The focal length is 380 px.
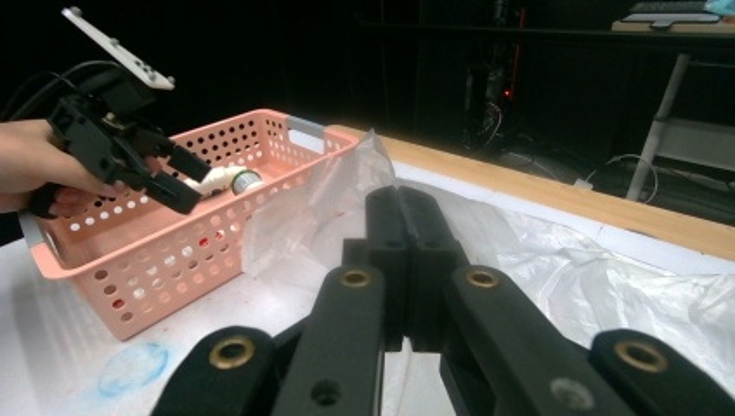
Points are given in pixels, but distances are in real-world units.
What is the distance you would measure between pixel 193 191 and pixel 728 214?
1.893 meters

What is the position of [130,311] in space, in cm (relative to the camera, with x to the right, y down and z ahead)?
(-18.6, 8.2, 29.5)

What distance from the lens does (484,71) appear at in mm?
1850

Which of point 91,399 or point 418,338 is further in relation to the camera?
point 91,399

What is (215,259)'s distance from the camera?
33.3cm

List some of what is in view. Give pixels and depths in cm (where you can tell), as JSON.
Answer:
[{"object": "crumpled clear plastic bag", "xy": [605, 286]}, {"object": "pink perforated basket", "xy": [156, 260], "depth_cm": 29.5}, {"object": "green-and-white jar", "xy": [243, 181], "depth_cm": 45.0}]

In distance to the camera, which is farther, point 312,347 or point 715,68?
point 715,68

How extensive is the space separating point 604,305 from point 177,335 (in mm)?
332

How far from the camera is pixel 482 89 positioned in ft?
6.137

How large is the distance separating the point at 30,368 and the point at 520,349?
381 mm

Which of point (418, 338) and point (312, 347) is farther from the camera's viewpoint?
point (418, 338)

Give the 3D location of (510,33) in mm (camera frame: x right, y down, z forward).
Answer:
(388, -470, 1012)

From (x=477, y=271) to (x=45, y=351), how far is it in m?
0.375

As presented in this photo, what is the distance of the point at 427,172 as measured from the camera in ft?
1.674

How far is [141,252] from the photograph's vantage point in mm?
284

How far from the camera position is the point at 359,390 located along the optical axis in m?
0.047

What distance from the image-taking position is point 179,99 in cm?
113.2

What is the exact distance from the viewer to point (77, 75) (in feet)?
0.964
